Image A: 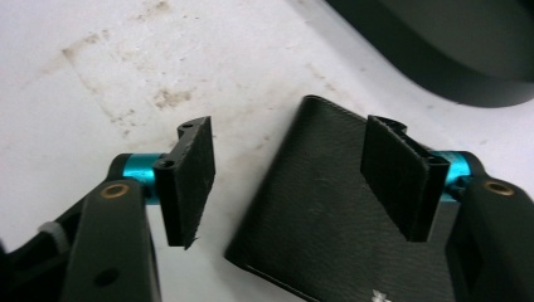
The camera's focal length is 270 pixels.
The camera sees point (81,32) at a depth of 179 mm.
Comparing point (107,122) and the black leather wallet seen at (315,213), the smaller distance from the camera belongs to the black leather wallet seen at (315,213).
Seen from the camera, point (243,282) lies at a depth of 133 mm.
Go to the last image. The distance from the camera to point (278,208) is 132 mm.
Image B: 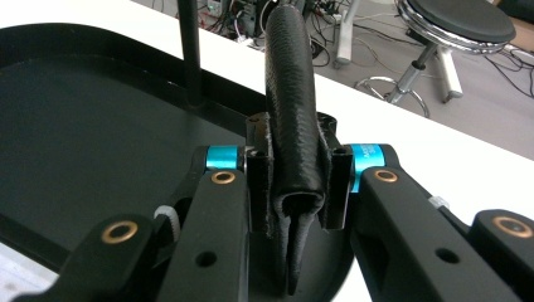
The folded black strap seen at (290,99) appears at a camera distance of 104 mm.
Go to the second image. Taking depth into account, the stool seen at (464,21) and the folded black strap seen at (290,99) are 871 mm apart.
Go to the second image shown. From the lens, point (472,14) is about 765 mm away.
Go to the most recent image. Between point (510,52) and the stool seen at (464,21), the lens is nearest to the stool seen at (464,21).
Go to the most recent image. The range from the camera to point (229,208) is 65 mm.
